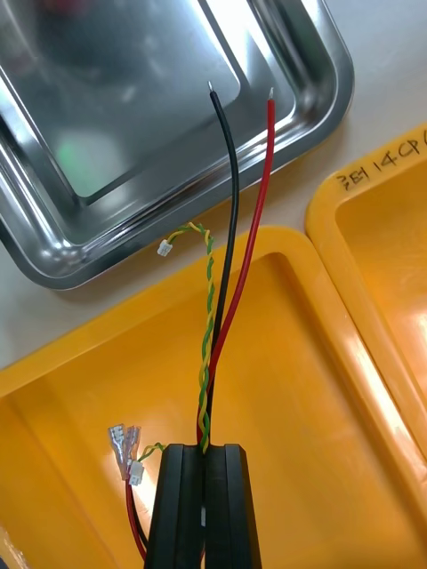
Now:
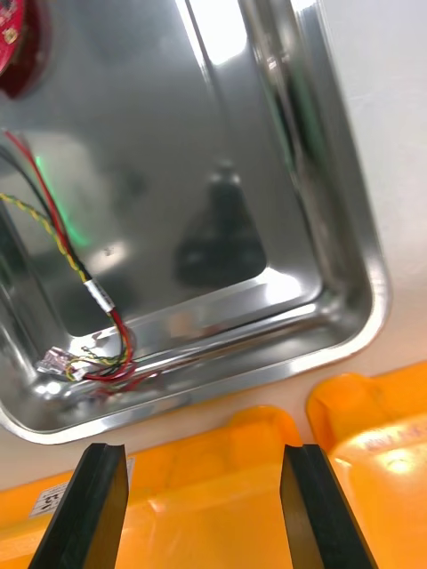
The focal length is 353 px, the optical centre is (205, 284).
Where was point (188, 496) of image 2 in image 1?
[185, 281]
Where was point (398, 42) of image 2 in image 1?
out of view
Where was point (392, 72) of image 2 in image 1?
out of view
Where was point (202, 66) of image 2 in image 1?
out of view
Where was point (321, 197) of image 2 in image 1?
[274, 2]
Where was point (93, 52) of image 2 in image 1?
out of view
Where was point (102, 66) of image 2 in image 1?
out of view
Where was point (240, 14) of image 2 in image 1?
out of view
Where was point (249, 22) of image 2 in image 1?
out of view
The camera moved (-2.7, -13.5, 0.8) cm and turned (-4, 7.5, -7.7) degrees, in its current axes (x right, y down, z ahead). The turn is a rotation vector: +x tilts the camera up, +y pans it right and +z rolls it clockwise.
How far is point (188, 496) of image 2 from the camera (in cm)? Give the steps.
In image 1: (185, 281)
Lens distortion: small
Corrected for the turn = (185, 281) rotated by (4, -7.5, 7.7) degrees = (140, 250)
Disparity in y = 250 - 496 = -246 px
Pixels from centre = 250 - 284 = -34 px
Depth = (focal length × move down - pixels from centre × move ahead) / disparity = (353 × (-13.5) - (-34) × 0.8) / (-246) = (-4765.5 - (-27.2)) / (-246) = -4738.3 / (-246) = 19.3 cm
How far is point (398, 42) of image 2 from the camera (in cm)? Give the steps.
In image 1: out of view, so can't triangulate
Depth ≈ 18.9 cm
